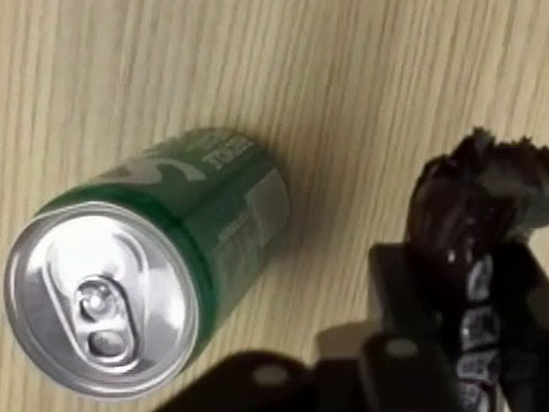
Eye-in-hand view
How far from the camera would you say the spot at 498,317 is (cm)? The spot at 498,317 sits about 15.1 centimeters away.
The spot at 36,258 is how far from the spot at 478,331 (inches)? Just about 5.0 inches.
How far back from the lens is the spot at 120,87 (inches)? That's 13.1 inches.
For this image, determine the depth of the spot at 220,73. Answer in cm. It's about 32.2 centimeters away.
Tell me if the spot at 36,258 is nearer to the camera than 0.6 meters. yep
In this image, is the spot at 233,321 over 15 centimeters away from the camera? yep
